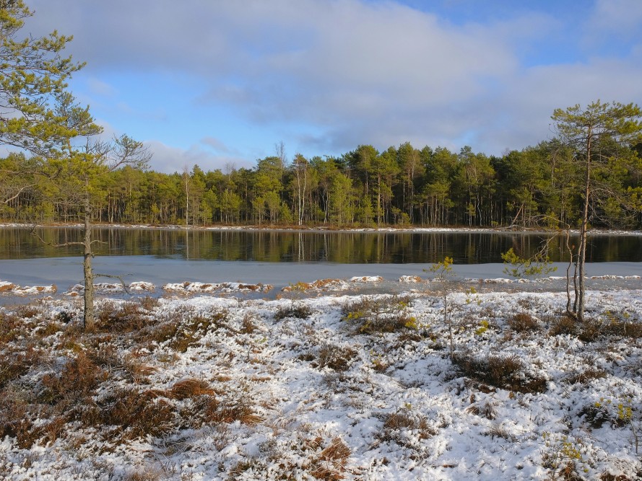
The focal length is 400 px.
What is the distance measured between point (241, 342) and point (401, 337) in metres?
3.69

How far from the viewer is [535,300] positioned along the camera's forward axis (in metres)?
12.1

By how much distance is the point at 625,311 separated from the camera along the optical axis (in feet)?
33.0

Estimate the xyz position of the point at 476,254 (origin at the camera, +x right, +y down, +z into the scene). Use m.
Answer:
(12.51, 1.15, 31.55)

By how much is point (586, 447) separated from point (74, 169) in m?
8.22

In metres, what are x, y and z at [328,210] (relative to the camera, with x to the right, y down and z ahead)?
(1.51, -6.04, 79.24)

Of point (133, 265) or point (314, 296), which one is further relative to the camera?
point (133, 265)

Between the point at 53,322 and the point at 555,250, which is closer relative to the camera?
the point at 53,322

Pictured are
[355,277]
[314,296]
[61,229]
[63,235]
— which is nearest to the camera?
[314,296]

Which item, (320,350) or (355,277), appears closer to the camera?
(320,350)

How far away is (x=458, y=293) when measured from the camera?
44.1ft

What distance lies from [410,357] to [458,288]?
28.7ft

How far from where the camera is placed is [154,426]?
572 cm

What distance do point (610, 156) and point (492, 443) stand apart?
8195mm

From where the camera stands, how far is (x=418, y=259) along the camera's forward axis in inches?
1103

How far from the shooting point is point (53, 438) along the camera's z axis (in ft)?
17.5

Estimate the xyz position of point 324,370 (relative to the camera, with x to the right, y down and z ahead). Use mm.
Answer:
(77, 2516, 7708)

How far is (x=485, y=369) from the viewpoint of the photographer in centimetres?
718

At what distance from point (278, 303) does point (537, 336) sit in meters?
7.46

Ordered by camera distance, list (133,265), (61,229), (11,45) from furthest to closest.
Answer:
1. (61,229)
2. (133,265)
3. (11,45)

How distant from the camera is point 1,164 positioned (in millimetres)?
6598

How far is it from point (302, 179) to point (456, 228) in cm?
3056

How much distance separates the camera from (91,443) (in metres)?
5.32
